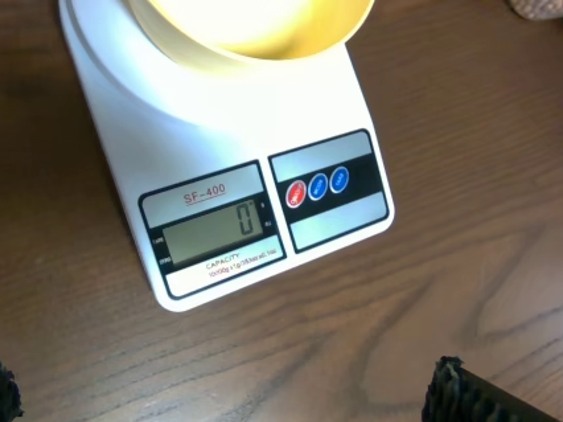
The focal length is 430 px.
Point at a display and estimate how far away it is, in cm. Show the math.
Location: (225, 226)
Edge pixels: (168, 246), (258, 216)
Apparent span = √((258 - 168)² + (246 - 216)²) = 95 px
Physical span ≈ 5.1 cm
Distance from the camera = focal length × physical span / apparent span = 430 × 5.1 / 95 = 23.1 cm
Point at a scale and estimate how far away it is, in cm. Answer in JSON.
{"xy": [242, 151], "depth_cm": 22.5}
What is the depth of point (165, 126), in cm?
21.4
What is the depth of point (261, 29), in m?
0.217
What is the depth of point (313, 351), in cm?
25.1
